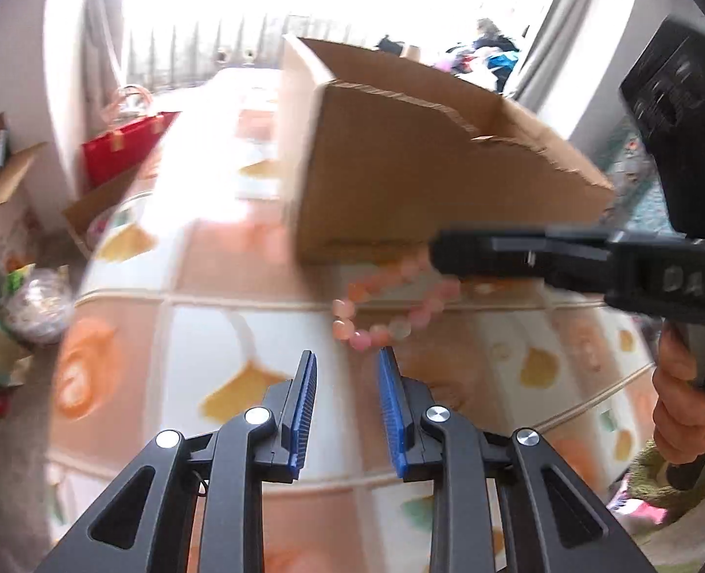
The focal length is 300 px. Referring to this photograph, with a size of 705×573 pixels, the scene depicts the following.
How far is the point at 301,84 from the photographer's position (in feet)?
0.464

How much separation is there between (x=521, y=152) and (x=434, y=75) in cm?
21.7

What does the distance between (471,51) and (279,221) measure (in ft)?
6.422

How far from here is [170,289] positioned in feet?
0.494

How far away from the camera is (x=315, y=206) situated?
153mm

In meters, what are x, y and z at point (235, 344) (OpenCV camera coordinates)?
(-0.060, 0.030, 0.145)

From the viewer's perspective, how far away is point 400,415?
0.263 ft

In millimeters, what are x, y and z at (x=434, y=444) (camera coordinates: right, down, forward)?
(22, 42, 70)

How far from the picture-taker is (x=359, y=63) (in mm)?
255

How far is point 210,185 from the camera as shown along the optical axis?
0.213 meters

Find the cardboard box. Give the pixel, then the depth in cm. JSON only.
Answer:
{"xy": [422, 197], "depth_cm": 16.1}

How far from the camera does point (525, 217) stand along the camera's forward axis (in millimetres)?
199

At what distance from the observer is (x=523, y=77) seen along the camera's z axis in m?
1.074

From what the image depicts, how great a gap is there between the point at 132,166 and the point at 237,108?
2.208 feet

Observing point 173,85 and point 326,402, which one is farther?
point 173,85

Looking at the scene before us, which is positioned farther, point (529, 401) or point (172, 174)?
point (172, 174)

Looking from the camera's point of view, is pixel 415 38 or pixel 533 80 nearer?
pixel 533 80

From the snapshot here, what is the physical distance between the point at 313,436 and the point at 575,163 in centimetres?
35.0
